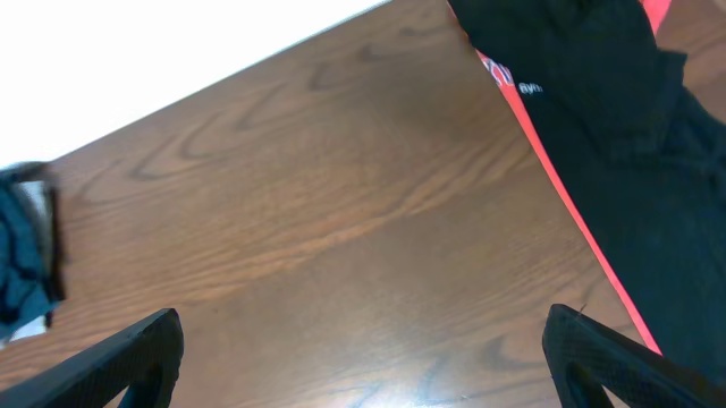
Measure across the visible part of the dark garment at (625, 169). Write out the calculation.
Real size ≈ 18.9 cm
Edges: (574, 201), (710, 118)
Apparent size = √((710 − 574)² + (201 − 118)²) = 159 px
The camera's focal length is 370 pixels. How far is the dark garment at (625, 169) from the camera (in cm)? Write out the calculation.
Distance from the camera = focal length × real size ÷ apparent size = 370 × 18.9 ÷ 159 = 44.0 cm
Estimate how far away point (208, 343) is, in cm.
51.0
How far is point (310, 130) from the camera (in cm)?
56.7
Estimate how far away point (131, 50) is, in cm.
50.8
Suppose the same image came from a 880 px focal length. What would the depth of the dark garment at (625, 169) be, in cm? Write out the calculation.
Distance from the camera = focal length × real size ÷ apparent size = 880 × 18.9 ÷ 159 = 104.6 cm
